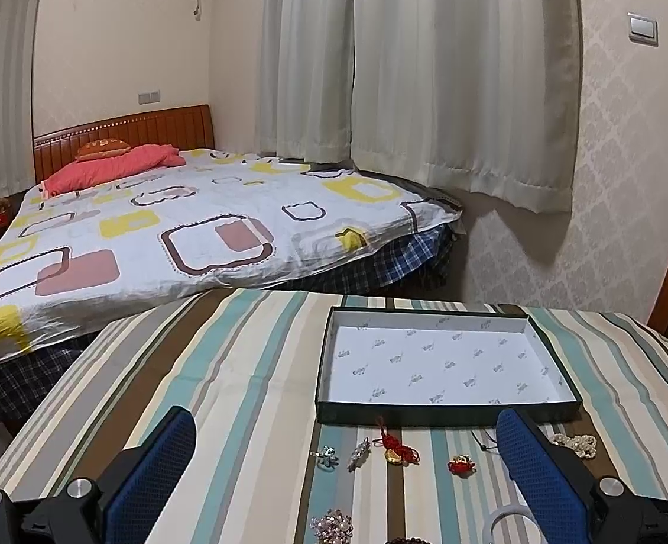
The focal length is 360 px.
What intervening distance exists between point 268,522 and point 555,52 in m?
1.142

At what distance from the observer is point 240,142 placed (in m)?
2.415

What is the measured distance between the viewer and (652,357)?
1.541ft

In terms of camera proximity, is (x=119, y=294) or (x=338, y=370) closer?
(x=338, y=370)

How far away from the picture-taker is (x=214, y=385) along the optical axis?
0.440 meters

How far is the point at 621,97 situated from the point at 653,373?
73.6 cm

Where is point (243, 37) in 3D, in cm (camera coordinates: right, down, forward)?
(-61.3, -159.6, 204.4)

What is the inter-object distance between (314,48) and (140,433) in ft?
5.061

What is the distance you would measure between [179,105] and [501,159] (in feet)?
8.017

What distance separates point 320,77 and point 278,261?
3.088 ft

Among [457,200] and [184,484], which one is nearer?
[184,484]

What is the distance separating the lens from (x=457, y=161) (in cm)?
107.9

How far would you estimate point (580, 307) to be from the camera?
0.939 meters

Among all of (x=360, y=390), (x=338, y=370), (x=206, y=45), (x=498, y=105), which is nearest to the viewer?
(x=360, y=390)

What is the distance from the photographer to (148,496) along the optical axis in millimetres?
71

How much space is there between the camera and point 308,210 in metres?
1.040

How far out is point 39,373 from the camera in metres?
0.512

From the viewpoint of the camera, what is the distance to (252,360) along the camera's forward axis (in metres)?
0.491

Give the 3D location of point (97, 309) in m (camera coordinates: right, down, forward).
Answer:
(-0.449, 0.060, 0.584)

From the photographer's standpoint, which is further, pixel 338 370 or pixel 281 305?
pixel 281 305

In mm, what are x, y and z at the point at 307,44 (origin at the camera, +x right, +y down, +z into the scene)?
(-127, -1020, 1401)

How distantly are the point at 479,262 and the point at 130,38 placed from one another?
9.008 feet

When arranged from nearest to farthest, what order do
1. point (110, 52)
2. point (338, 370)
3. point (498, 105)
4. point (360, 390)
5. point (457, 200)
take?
1. point (360, 390)
2. point (338, 370)
3. point (498, 105)
4. point (457, 200)
5. point (110, 52)
